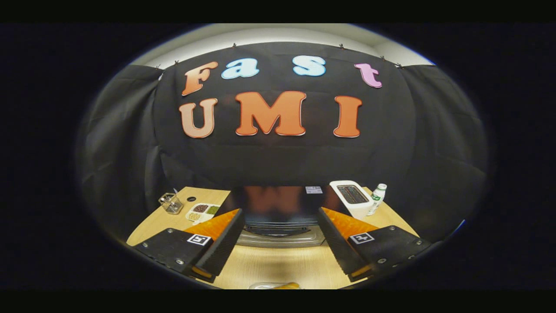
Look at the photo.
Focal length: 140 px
Which has the lower depth value, the surface at [196, 237] or the surface at [378, 138]? Format: JSON
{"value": "surface at [196, 237]"}

distance from camera to the surface at [359, 150]? In cm, please. Format: JSON
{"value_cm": 81.1}

How much deeper does the surface at [368, 158] sit in the image than the surface at [375, 199]? In cm, please. Format: JSON
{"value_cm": 35.6}

At what distance from the camera does the surface at [206, 100] appear? In cm, please. Format: JSON
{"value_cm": 75.2}

Where along the depth axis is the surface at [259, 67], counting from the camera? In cm, please. Format: JSON
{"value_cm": 67.3}

how far between the surface at [206, 100] and the surface at [378, 138]
In cm, please. Format: JSON
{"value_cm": 117.0}

So how far is the surface at [375, 199] from the surface at [196, 237]? In cm, please. Format: JSON
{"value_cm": 59.8}

